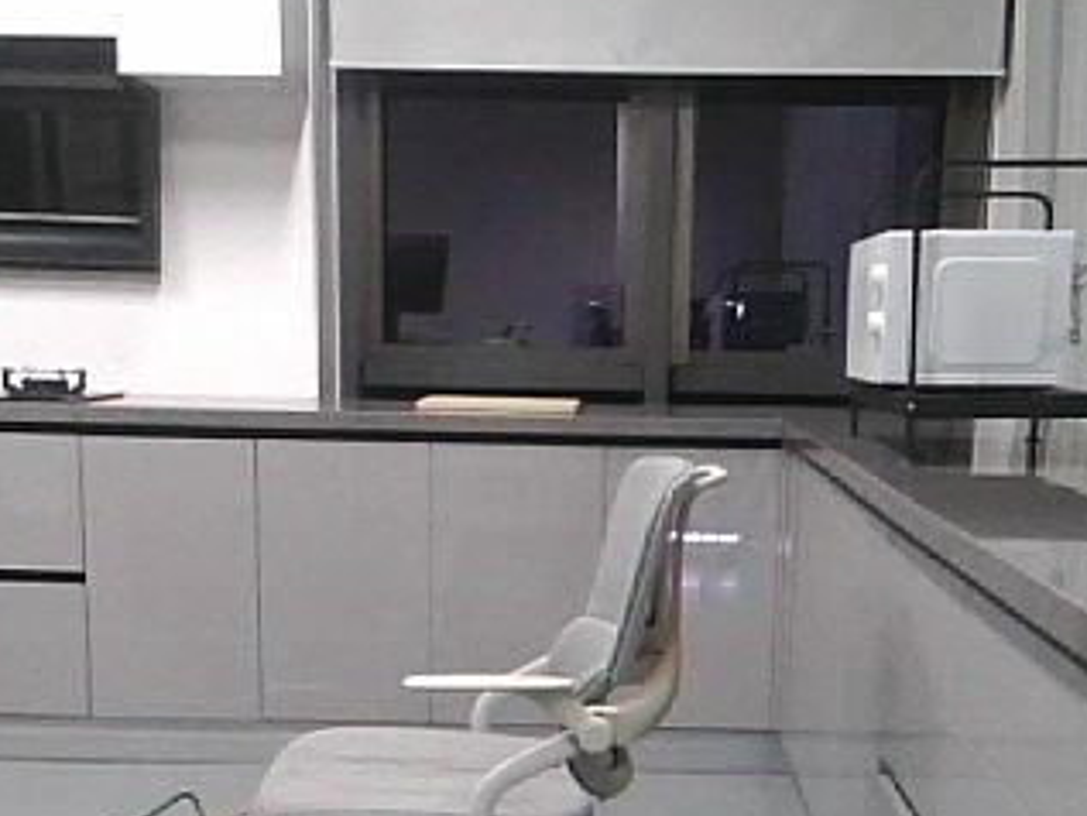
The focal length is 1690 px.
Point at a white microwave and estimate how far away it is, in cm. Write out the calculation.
Position in the image: (985, 320)
Edge pixels: (961, 231), (961, 385)
Span in the image = 385 - 231 = 154 px
True span: about 24.0 cm
Distance from the camera = focal length * true span / span in the image = 1690 * 24.0 / 154 = 263.4 cm
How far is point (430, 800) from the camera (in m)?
2.15
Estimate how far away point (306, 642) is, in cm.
392.1
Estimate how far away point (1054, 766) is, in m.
1.42
